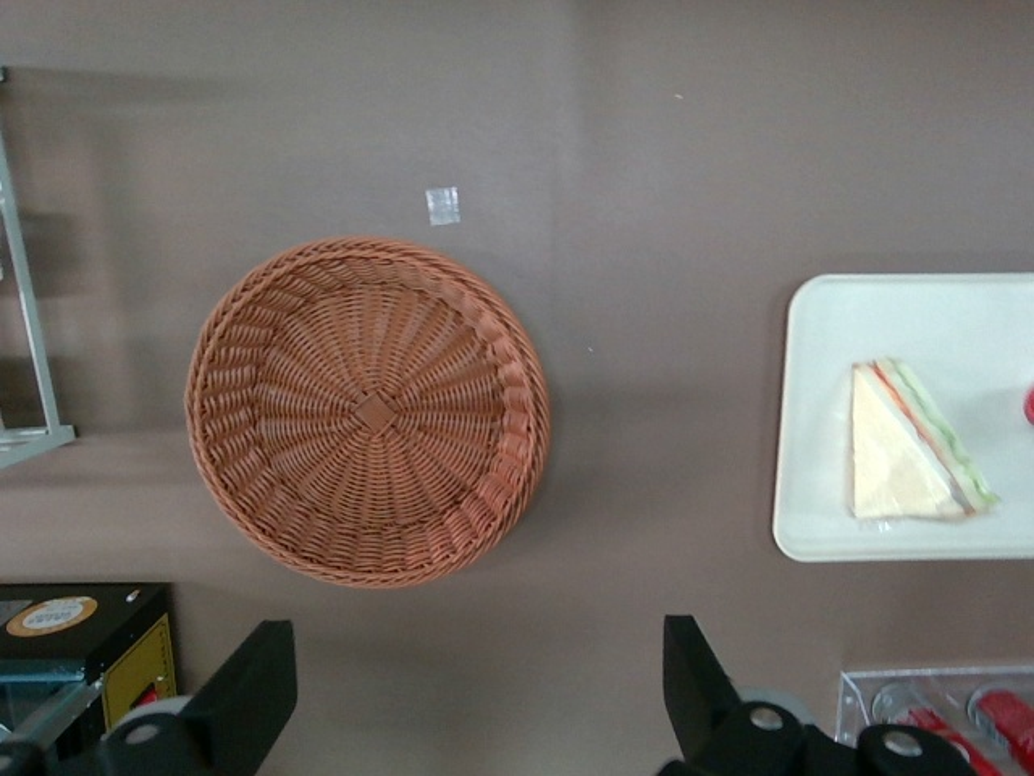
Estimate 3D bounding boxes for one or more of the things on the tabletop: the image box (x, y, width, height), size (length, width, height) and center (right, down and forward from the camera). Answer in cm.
round wicker basket: [186, 238, 363, 350], [28.6, 28.3, 5.9], [-12.2, 2.2, 53.9] cm

